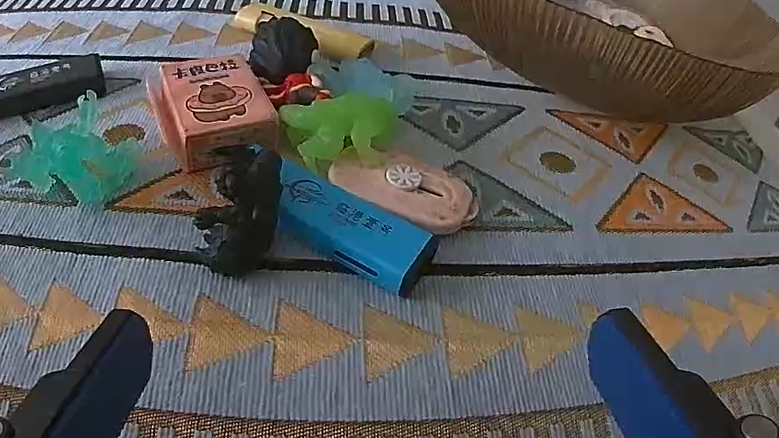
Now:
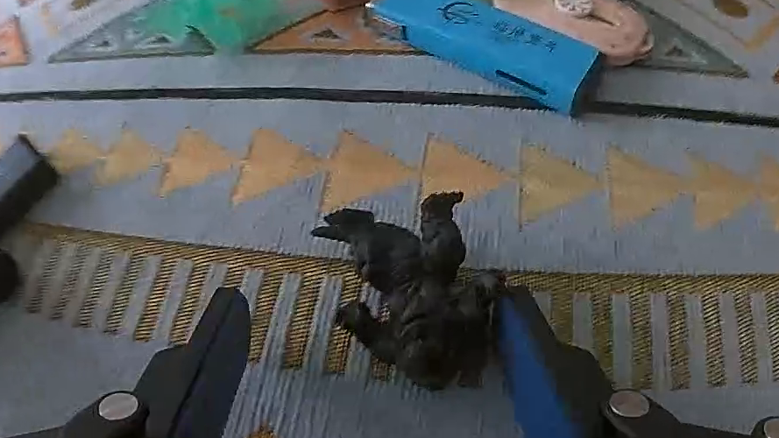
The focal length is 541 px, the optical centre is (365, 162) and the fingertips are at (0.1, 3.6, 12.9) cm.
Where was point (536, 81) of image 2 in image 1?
[370, 263]
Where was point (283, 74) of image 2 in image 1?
[143, 233]
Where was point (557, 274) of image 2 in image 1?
[403, 422]
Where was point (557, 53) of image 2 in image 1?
[391, 238]
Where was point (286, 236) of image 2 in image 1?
[155, 394]
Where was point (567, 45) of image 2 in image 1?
[399, 228]
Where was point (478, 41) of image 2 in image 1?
[320, 221]
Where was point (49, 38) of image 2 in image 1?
out of view
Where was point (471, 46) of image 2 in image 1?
[314, 226]
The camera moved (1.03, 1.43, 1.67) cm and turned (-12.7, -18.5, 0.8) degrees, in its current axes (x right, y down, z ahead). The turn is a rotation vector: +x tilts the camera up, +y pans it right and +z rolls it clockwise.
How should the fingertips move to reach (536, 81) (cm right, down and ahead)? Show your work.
Same point in image 1: (370, 263)
Lens distortion: too large to triangulate
Depth ≈ 15.6 cm
Right of the camera ≈ 5.1 cm
Down from the camera ≈ -2.4 cm
From the fingertips = (right, down, depth) − fingertips = (5.1, -2.4, 15.6) − (0.1, 3.6, 12.9) = (5.0, -6.0, 2.7) cm
Between the fingers? no
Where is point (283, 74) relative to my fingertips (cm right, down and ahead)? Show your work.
Same point in image 1: (143, 233)
Lens distortion: too large to triangulate
Depth ≈ 18.4 cm
Right of the camera ≈ -2.9 cm
Down from the camera ≈ -3.1 cm
From the fingertips = (right, down, depth) − fingertips = (-2.9, -3.1, 18.4) − (0.1, 3.6, 12.9) = (-3.0, -6.7, 5.5) cm
Between the fingers? no
